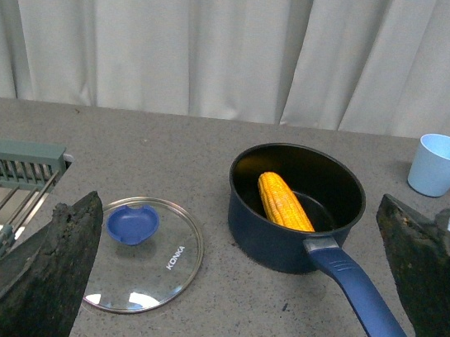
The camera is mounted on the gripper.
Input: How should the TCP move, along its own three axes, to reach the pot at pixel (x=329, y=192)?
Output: 16.8 cm to the right, then 23.4 cm down, then 30.1 cm forward
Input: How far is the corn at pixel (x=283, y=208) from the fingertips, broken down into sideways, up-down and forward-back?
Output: 8.7 cm to the right, then 21.2 cm down, then 24.0 cm forward
